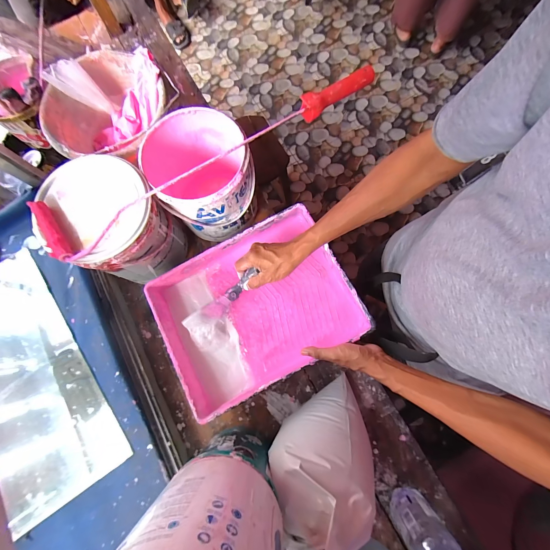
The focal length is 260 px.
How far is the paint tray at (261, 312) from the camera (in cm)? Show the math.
Edges: (170, 357), (339, 263)
True span ≈ 38.1 cm
Span in pixels = sqrt((339 - 170)^2 + (357 - 263)^2) = 193 px
Distance = focal length * true span / span in pixels = 260 * 38.1 / 193 = 51.3 cm
